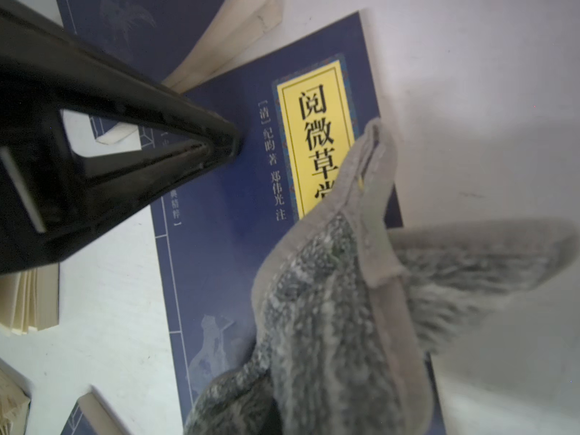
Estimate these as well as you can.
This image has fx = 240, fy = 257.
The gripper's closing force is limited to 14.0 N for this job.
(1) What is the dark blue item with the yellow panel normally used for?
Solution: It is a book, which is normally used for reading.
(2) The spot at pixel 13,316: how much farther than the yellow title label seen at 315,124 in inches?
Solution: 2.6 inches
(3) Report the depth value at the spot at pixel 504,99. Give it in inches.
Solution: 3.6 inches
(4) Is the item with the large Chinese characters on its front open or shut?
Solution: It is shut, with its front cover facing up.
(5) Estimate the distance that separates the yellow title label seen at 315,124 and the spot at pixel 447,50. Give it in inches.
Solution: 2.4 inches
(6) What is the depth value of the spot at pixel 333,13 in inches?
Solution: 4.4 inches
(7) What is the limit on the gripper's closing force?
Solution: The closing force is limited to 14.0 N.
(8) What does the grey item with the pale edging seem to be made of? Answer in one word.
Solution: Fabric
